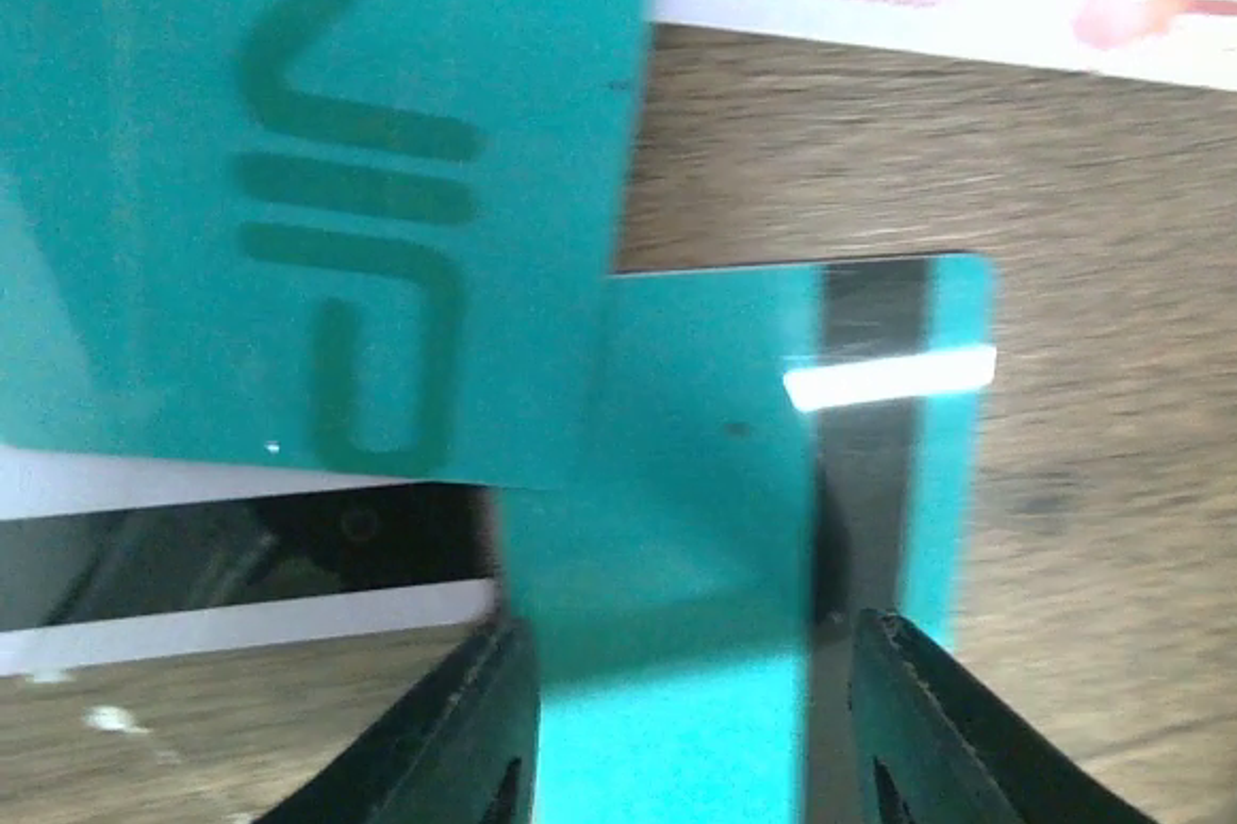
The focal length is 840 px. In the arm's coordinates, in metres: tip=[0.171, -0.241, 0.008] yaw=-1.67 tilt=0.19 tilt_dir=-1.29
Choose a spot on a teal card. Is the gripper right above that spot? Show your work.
Teal card: at (320, 99)
Where the gripper would land: (688, 640)
Error right in the image ≈ -0.031 m
Error up in the image ≈ 0.063 m
Image right, in the arm's axes = (cos(yaw), sin(yaw)) = (cos(-1.67), sin(-1.67)) = (-0.099, -0.995)
Image up, in the arm's axes = (-sin(yaw), cos(yaw)) = (0.995, -0.099)
Move = error right * image right + error up * image up = -0.031 * (-0.099, -0.995) + 0.063 * (0.995, -0.099) = (0.066, 0.025) m
Goal = tip + move = (0.171, -0.241) + (0.066, 0.025) = (0.237, -0.216) m
Distance to move = sqrt(0.066^2 + 0.025^2) = 0.071 m
Lined up (within 0.02 m)? 0.071 >= 0.02, so no
